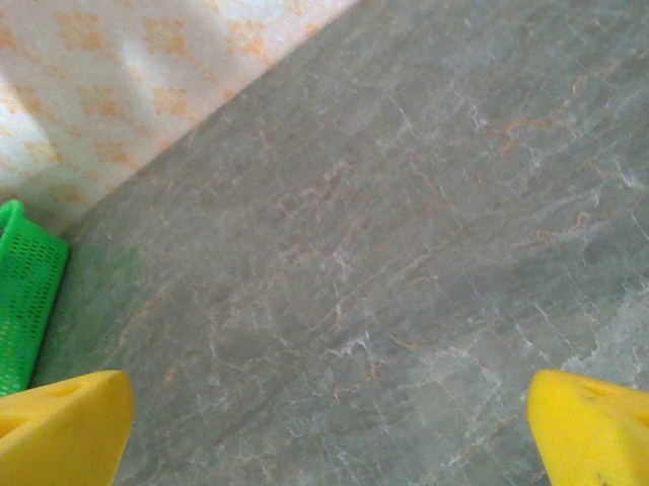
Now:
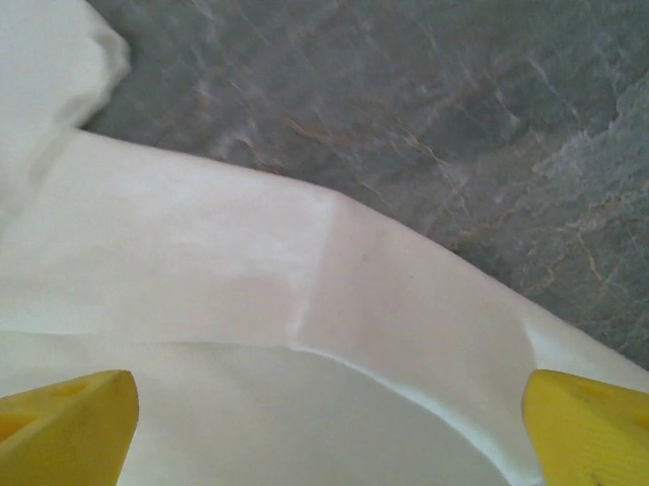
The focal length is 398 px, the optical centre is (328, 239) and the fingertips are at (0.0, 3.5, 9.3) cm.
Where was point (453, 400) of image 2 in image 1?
out of view
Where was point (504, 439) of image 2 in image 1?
out of view
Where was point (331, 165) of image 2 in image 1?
[414, 365]
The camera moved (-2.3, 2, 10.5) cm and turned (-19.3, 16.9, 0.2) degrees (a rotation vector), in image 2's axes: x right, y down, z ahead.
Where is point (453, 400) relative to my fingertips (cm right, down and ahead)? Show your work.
Same point in image 1: out of view, so can't triangulate
Depth ≈ 12.7 cm
Right of the camera = (x − centre x) × depth / focal length = (453 − 328) × 12.7 / 398 = 4.0 cm
Down from the camera = (y − centre y) × depth / focal length = (400 − 239) × 12.7 / 398 = 5.1 cm
From the fingertips = (right, down, depth) − fingertips = (4.0, 5.1, 12.7) − (0.0, 3.5, 9.3) = (4.0, 1.6, 3.4) cm
Between the fingers? no
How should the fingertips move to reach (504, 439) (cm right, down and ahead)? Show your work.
Same point in image 1: out of view, so can't triangulate
Depth ≈ 12.1 cm
Right of the camera = (x − centre x) × depth / focal length = (504 − 328) × 12.1 / 398 = 5.4 cm
Down from the camera = (y − centre y) × depth / focal length = (439 − 239) × 12.1 / 398 = 6.1 cm
From the fingertips = (right, down, depth) − fingertips = (5.4, 6.1, 12.1) − (0.0, 3.5, 9.3) = (5.4, 2.6, 2.8) cm
Between the fingers? no
